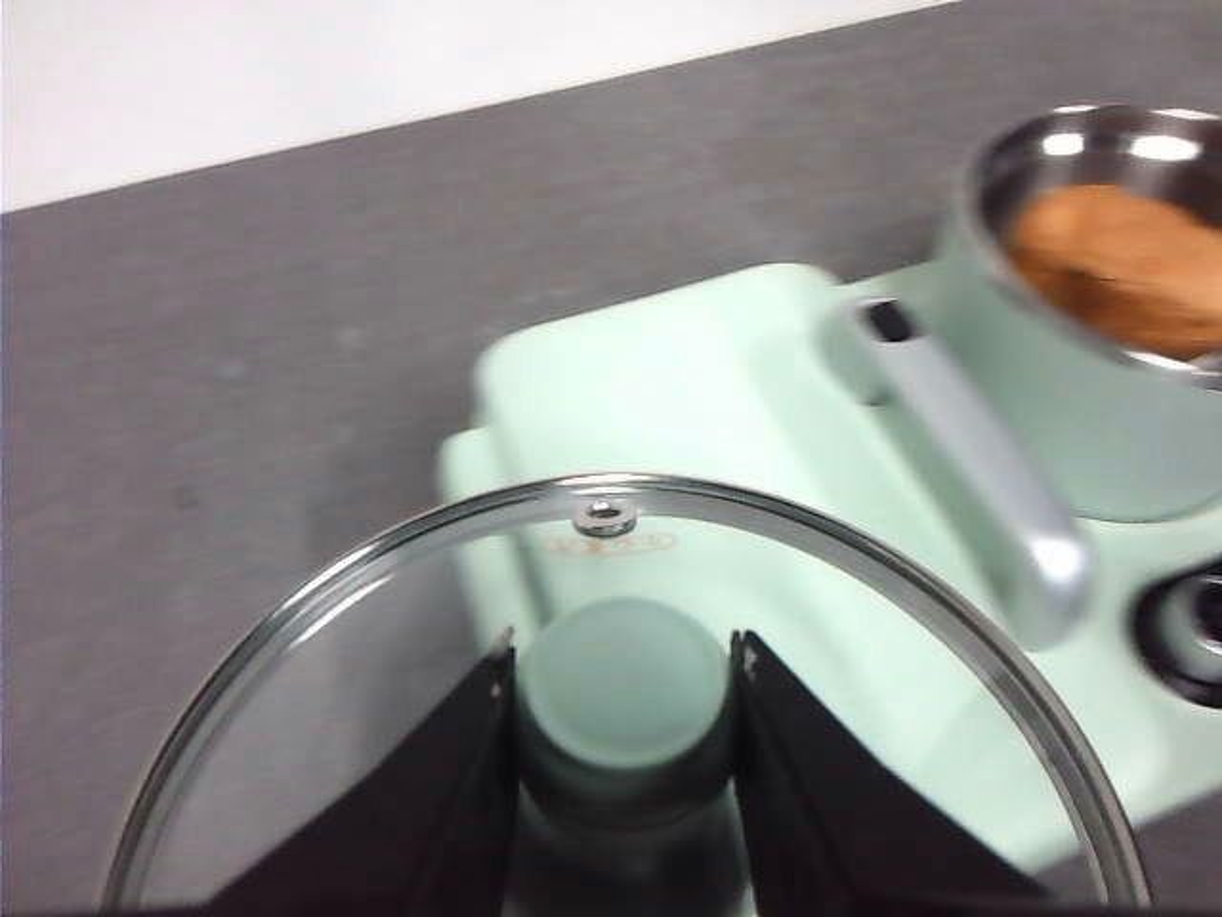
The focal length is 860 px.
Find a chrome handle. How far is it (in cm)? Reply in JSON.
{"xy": [1028, 545], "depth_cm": 26.5}
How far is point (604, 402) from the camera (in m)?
0.343
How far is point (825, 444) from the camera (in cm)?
32.7
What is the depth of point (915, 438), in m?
0.313
